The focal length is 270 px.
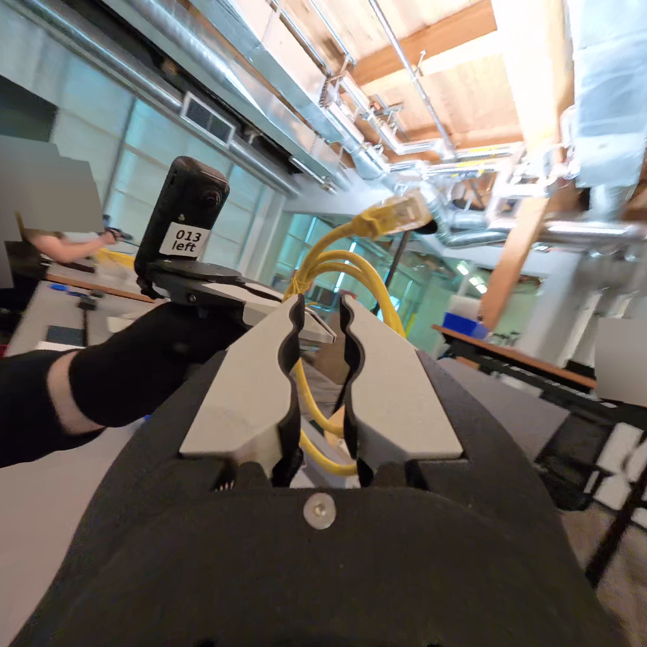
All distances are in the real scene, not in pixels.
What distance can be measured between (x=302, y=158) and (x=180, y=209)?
13.678 ft

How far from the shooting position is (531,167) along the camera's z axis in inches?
95.59

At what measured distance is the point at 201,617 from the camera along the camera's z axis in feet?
0.12

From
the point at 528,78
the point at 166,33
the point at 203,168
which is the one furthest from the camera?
the point at 166,33

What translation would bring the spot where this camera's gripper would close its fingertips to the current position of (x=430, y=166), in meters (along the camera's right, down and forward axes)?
(1.190, -1.737, 2.878)

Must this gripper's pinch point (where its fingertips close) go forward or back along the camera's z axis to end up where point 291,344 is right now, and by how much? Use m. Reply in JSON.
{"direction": "back", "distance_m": 0.052}

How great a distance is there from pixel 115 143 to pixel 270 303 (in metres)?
5.47

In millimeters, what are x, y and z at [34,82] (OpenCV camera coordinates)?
(-3486, -2912, 3279)

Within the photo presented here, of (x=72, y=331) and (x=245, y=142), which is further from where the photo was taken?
(x=245, y=142)

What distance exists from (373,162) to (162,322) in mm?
3720

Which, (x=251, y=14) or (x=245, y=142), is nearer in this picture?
(x=251, y=14)

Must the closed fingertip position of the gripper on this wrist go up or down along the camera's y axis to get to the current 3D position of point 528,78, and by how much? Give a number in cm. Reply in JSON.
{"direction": "up", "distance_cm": 156.0}

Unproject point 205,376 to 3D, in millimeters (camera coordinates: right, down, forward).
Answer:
(-36, 16, 83)

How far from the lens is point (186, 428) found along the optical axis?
0.07 metres

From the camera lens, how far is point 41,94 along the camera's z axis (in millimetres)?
3369

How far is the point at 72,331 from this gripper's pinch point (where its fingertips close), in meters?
1.27

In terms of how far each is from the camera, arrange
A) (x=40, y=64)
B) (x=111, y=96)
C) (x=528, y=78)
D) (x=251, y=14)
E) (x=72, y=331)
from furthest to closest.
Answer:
(x=111, y=96), (x=40, y=64), (x=251, y=14), (x=528, y=78), (x=72, y=331)

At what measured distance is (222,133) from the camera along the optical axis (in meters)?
3.98

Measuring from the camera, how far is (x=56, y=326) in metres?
1.00

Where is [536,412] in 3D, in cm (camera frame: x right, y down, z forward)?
(44.5, 18.7, 56.8)

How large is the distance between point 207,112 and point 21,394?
485.4 centimetres

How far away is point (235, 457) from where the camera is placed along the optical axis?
0.205 ft

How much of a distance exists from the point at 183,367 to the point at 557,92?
2774 millimetres

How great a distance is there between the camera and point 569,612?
0.04 m

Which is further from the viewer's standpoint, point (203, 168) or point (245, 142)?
point (245, 142)

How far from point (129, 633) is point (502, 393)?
0.75m

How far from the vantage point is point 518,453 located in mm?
63
